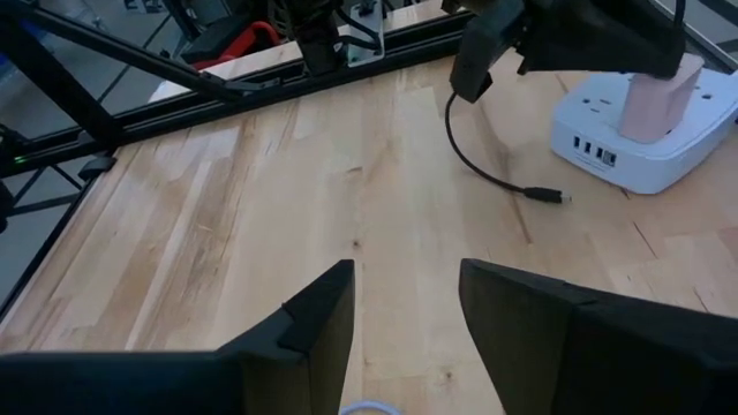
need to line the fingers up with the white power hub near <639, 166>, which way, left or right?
right
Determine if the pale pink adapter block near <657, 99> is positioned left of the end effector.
No.
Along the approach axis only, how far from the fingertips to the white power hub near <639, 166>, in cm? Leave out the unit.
16.7
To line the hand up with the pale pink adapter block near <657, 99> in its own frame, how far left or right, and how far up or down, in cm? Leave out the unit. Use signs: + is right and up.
(17.8, 3.8)
